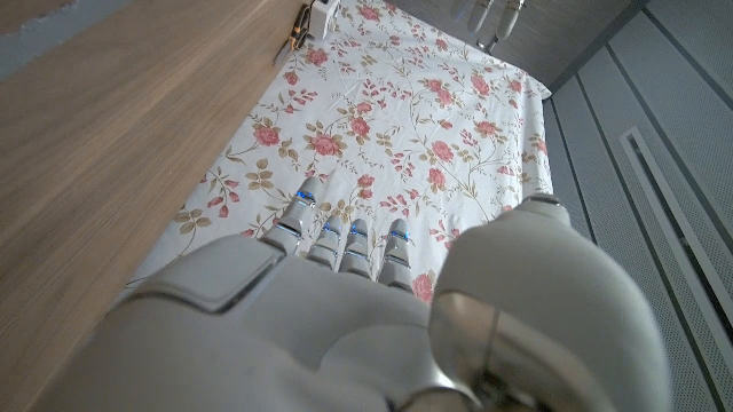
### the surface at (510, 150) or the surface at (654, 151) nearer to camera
The nearer one is the surface at (510, 150).

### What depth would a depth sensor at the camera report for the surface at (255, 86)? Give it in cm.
48.3 cm or so.

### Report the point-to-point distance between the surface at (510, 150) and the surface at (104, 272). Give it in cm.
Close to 82.9 cm.

